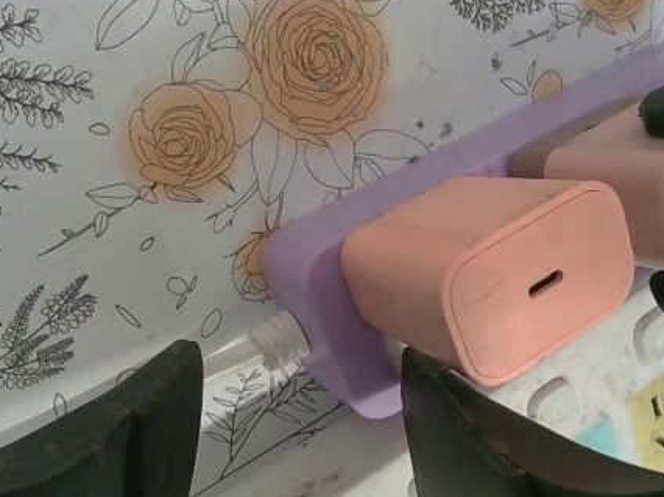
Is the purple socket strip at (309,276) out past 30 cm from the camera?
no

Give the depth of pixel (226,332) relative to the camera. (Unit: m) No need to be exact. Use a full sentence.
The distance between the lens and pixel (226,332) is 0.16 m.

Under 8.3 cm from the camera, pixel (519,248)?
no

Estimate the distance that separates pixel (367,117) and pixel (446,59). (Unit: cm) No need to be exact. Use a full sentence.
Measured in 3D, the distance from pixel (367,117) to pixel (446,59) is 3 cm.

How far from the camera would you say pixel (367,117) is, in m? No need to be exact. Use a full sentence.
Pixel (367,117) is at a depth of 0.17 m.

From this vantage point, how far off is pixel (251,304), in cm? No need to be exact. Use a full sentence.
From the viewpoint of this photo, pixel (251,304) is 17 cm away.

